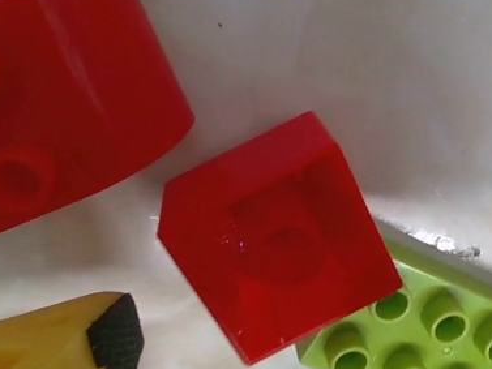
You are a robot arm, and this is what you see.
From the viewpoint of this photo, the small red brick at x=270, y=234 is 86 mm away.
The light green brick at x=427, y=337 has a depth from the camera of 116 mm.
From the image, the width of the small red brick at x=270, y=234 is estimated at 32 mm.
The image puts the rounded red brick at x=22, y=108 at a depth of 73 mm.
